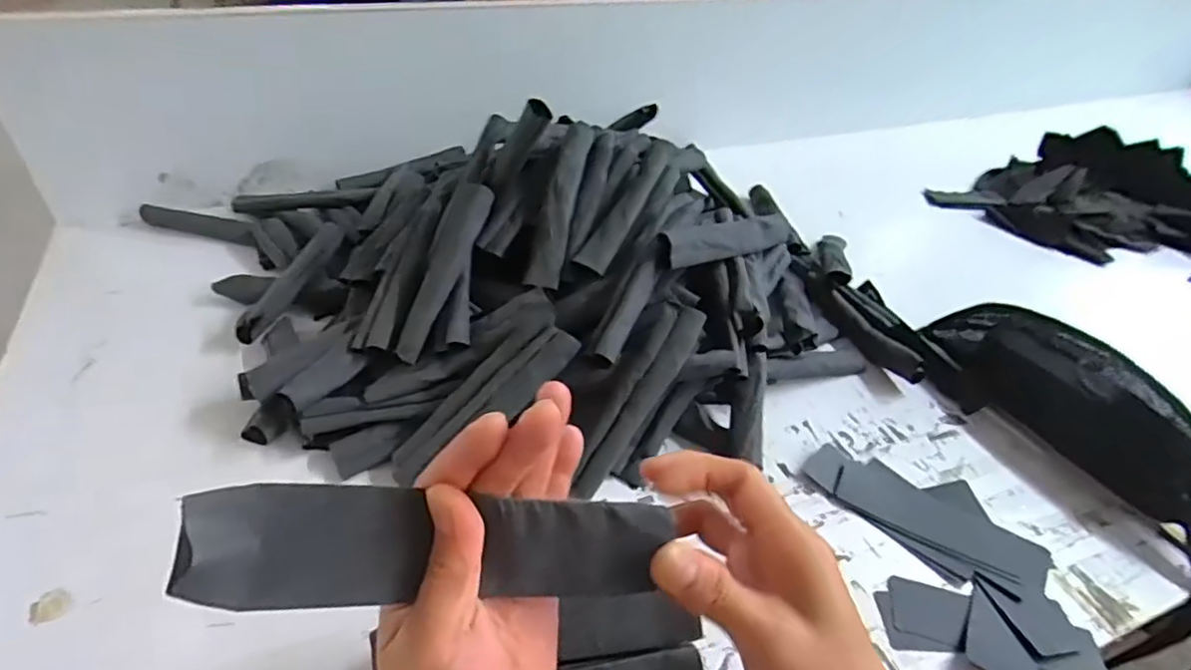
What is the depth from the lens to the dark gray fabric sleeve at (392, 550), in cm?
23.8
